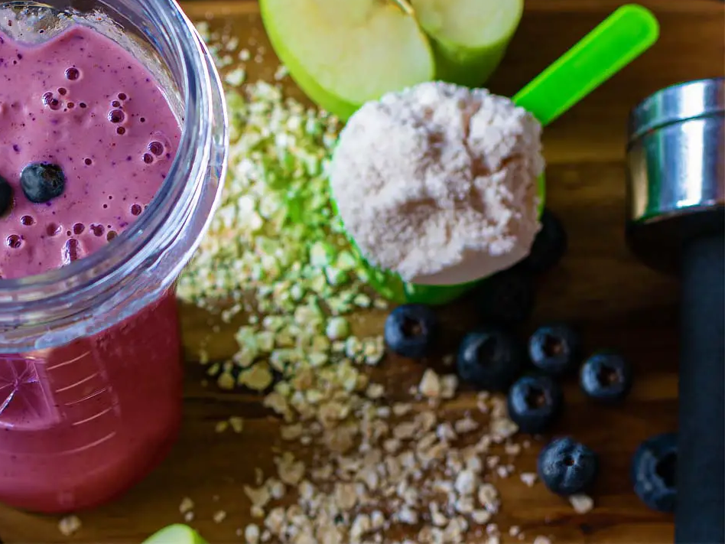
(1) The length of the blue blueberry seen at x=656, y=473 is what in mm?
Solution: 20 mm
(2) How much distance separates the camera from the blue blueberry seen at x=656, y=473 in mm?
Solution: 411 mm
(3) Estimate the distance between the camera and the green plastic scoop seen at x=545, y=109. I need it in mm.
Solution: 416 mm
